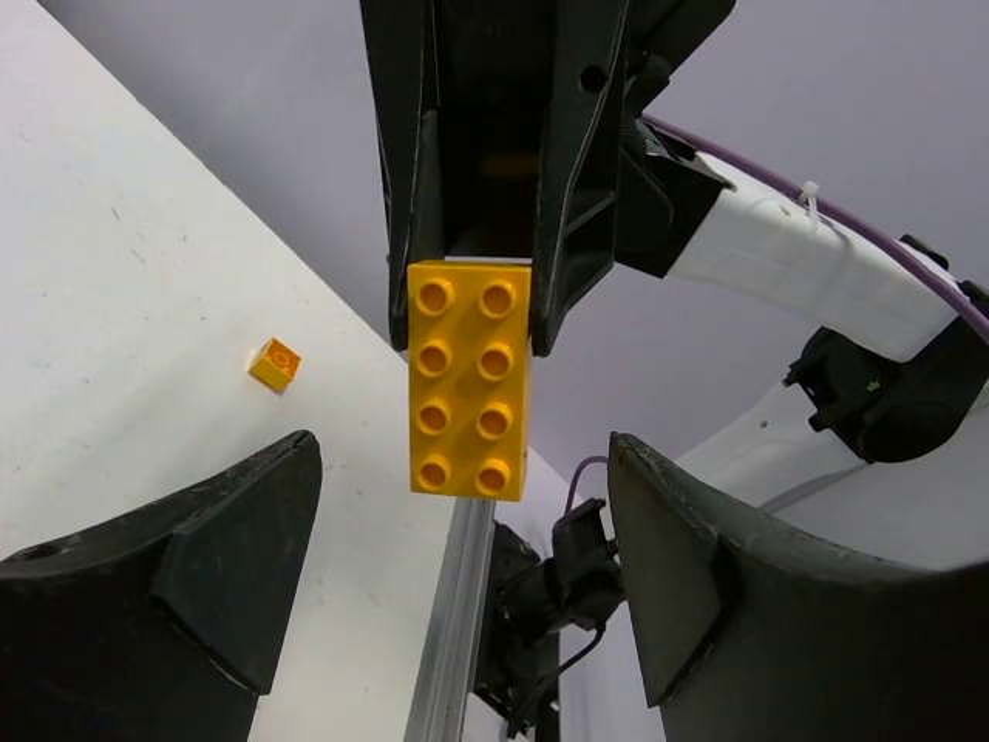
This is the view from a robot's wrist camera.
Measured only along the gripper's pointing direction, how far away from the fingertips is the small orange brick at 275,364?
24.9 centimeters
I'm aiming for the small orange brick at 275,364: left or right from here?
left
